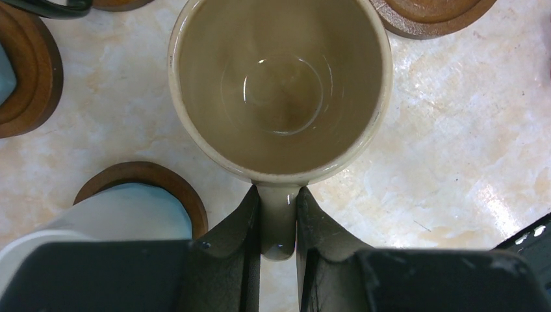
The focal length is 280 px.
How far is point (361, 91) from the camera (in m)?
0.12
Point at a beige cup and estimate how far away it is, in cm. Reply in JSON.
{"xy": [280, 64], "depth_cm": 15.0}
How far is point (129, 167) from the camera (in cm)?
22.3
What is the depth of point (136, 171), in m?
0.22
